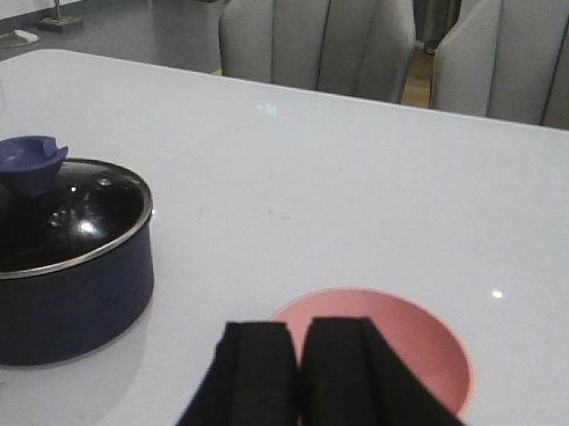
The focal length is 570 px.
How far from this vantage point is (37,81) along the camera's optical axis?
0.948 m

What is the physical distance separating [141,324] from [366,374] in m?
0.388

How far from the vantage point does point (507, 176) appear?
678 mm

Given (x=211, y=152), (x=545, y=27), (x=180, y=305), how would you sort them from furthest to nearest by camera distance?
(x=545, y=27), (x=211, y=152), (x=180, y=305)

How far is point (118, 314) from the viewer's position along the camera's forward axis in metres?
0.432

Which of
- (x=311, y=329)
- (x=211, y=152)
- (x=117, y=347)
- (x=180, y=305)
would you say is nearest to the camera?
(x=311, y=329)

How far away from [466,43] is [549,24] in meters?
0.165

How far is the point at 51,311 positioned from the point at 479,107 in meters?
0.979

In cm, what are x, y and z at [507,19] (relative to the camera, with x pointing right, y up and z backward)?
(43.4, 37.9, -110.7)

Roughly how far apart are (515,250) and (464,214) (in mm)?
73

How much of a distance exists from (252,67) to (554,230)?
2.940 ft

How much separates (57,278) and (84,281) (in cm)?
2.0

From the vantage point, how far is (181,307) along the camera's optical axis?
1.558 feet

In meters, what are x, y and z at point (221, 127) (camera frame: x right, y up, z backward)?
(-0.088, 0.120, -0.799)

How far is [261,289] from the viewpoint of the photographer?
49.5cm

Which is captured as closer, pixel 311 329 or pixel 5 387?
pixel 311 329

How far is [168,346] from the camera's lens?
0.436 m

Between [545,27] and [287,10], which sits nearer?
[545,27]

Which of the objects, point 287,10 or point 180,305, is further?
point 287,10

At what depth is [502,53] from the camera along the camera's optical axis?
3.684ft

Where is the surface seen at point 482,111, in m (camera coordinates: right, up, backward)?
(0.404, 0.207, -1.154)

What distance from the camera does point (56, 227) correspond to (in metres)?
0.399

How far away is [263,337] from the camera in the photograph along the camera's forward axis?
104 millimetres
